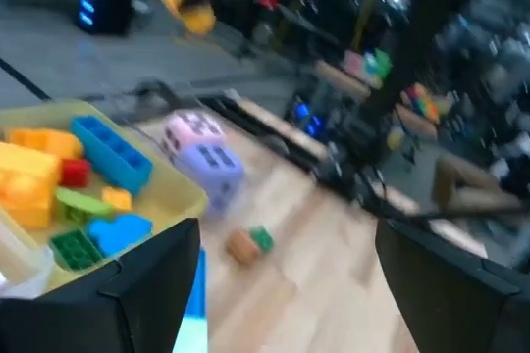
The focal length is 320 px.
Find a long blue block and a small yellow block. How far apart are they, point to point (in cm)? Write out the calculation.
Long blue block: at (122, 165), depth ~ 40.3 cm
Small yellow block: at (116, 196), depth ~ 39.9 cm
Gap across the image ~ 4.0 cm
Depth gap = 40.3 - 39.9 = 0.4 cm
Total distance = sqrt(gap across the image**2 + depth gap**2) = sqrt(4.0**2 + 0.4**2) = 4.0 cm
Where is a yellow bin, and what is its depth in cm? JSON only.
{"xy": [170, 201], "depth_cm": 43.3}
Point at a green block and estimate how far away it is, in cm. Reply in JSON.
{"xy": [82, 209], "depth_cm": 35.2}
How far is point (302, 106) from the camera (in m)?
2.565
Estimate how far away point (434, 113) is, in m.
1.880
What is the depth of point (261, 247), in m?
0.434
